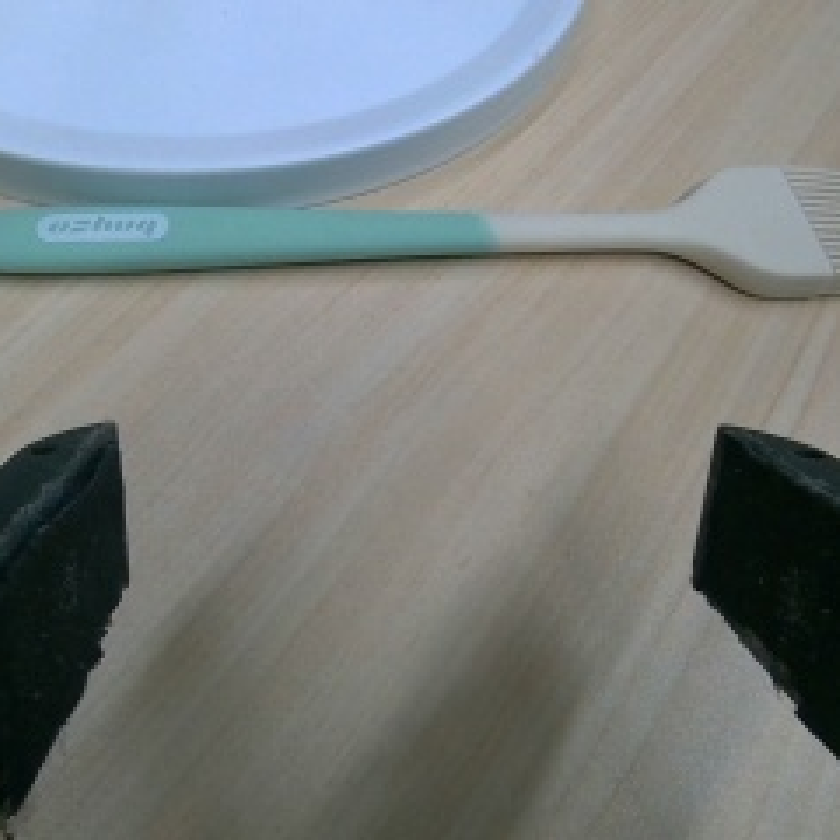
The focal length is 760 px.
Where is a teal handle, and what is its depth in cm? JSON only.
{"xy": [22, 239], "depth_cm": 14.2}
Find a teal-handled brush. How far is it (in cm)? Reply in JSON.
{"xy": [792, 232], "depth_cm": 15.6}
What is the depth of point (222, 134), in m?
0.155
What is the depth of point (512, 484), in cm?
13.4
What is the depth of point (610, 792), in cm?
11.2
